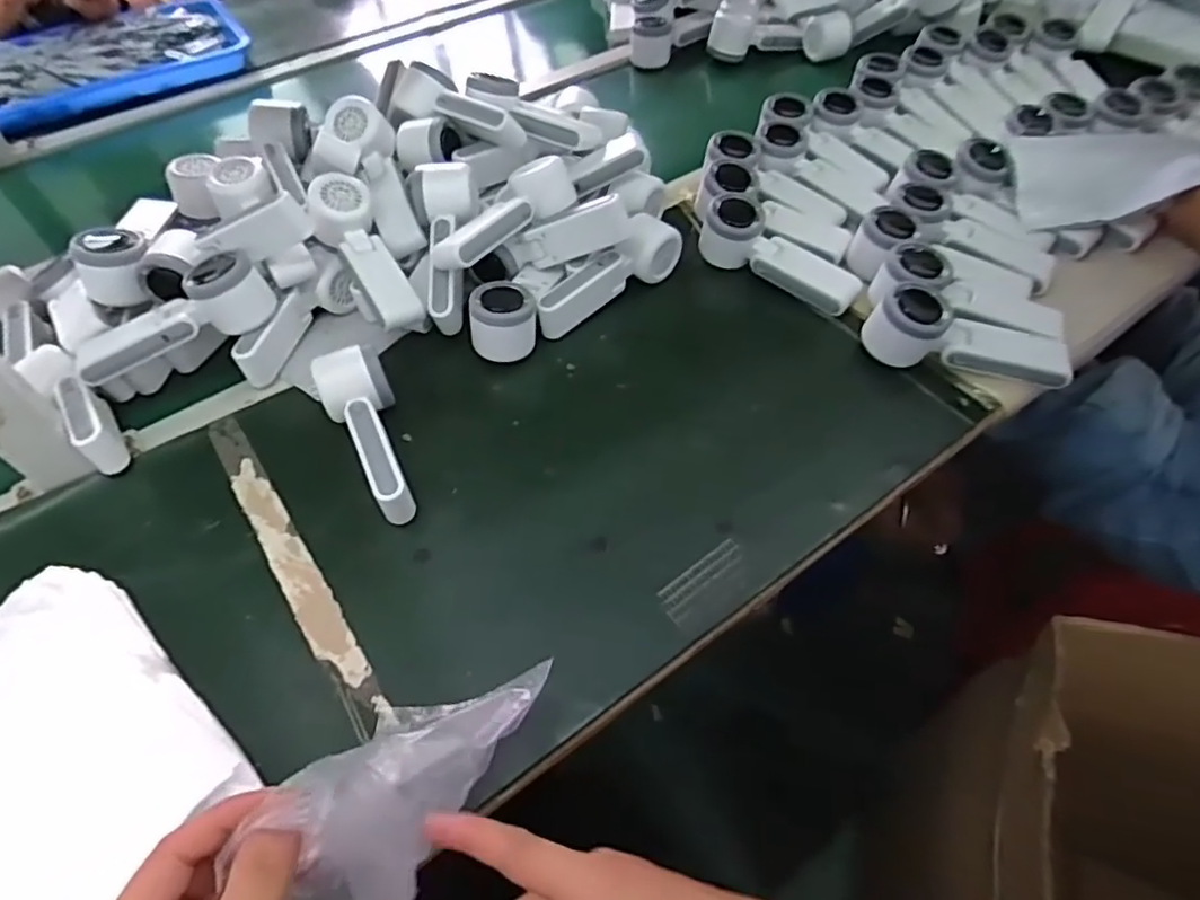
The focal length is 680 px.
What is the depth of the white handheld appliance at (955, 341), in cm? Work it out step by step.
Edges: (863, 324), (1068, 351)
Actual size ≈ 17.6 cm
Size in pixels = √((1068 − 863)² + (351 − 324)²) = 207 px
Distance from the camera = focal length × actual size / size in pixels = 680 × 17.6 / 207 = 57.8 cm
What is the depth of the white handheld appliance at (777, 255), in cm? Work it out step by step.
Edges: (703, 215), (859, 293)
Actual size ≈ 17.0 cm
Size in pixels = √((859 − 703)² + (293 − 215)²) = 174 px
Distance from the camera = focal length × actual size / size in pixels = 680 × 17.0 / 174 = 66.4 cm
